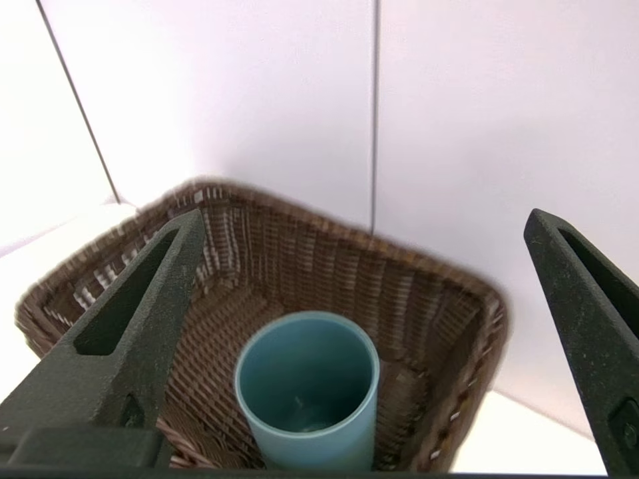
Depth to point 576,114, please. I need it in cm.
Approx. 20.7 cm.
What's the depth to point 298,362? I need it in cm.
Approx. 26.3 cm.
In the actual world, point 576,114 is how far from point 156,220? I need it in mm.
Approx. 316 mm.
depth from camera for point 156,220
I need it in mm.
Approx. 374 mm.
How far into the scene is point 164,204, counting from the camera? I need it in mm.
Approx. 381 mm.
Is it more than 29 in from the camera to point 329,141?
No.
